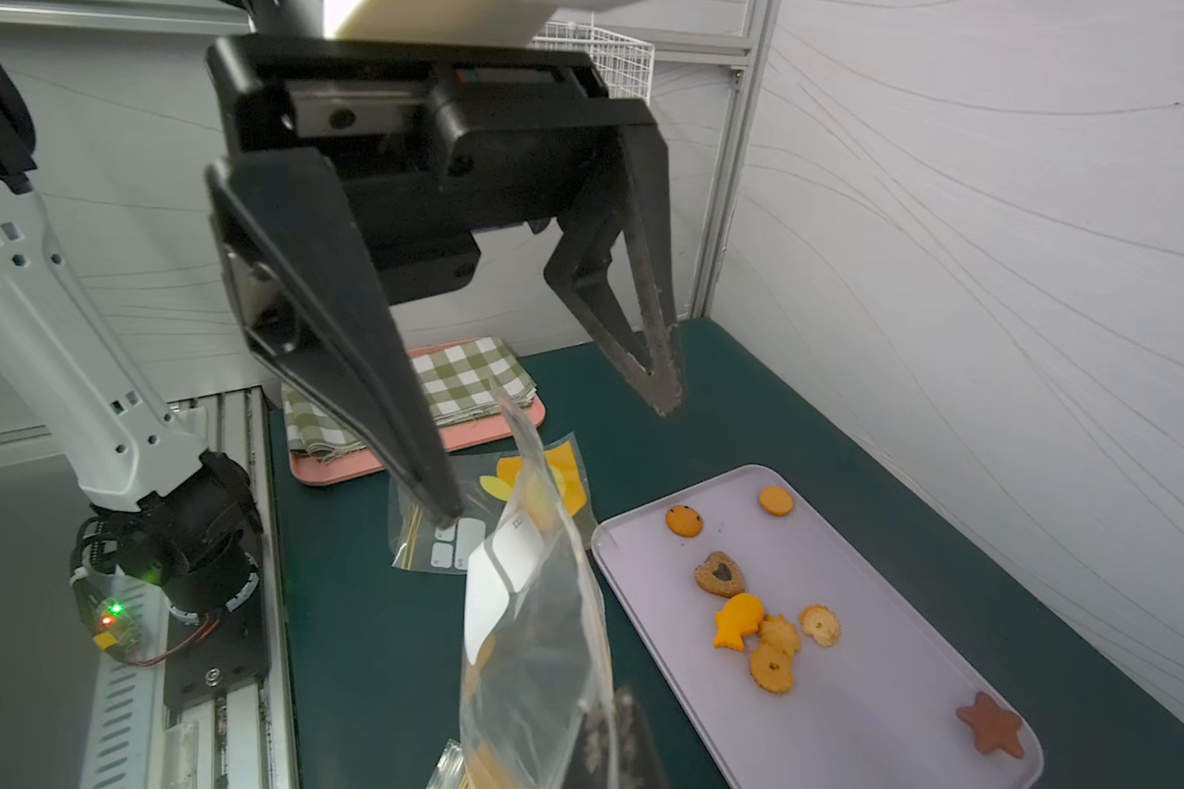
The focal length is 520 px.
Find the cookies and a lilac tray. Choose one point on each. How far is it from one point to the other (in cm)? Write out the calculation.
Cookies: at (749, 620), depth ≈ 52.0 cm
Lilac tray: at (851, 713), depth ≈ 47.8 cm
Gap in the image plane ≈ 10.4 cm
Depth gap = 52.0 - 47.8 = 4.2 cm
Total distance = sqrt(gap in the image plane^2 + depth gap^2) = sqrt(10.4^2 + 4.2^2) = 11.2 cm
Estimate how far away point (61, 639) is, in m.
0.447
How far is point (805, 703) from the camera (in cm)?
47.8
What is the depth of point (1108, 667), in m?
0.547
